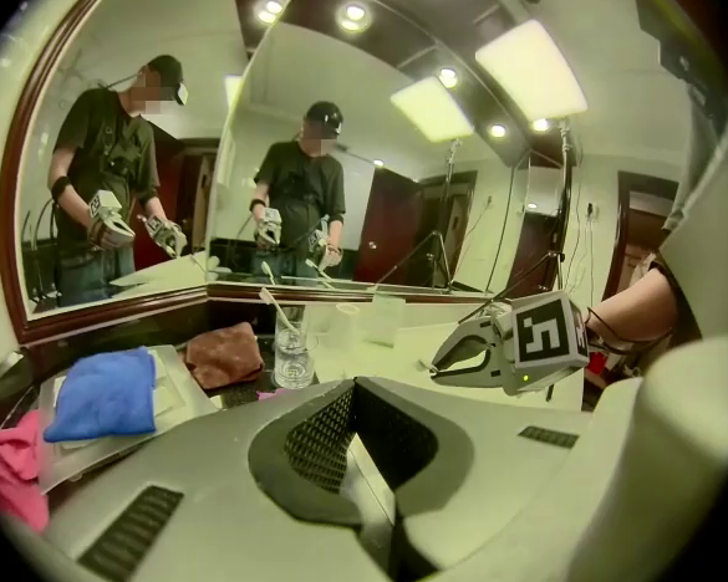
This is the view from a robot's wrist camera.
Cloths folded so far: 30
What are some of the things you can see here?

Mirrors, folded cloths, a clear glass, a toothbrush, grippers, lamps

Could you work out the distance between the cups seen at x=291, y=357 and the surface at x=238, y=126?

Around 196 cm

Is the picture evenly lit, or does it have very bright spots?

It has very bright spots where the lamps and ceiling lights are, with a greenish-yellow tint overall.

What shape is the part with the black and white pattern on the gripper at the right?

It is shaped like a box, with flat, square-looking sides.

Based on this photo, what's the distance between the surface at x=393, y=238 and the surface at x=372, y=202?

Around 48 cm

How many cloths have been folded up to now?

So far, 30 cloths have been folded.

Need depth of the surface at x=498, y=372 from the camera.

Around 19 cm

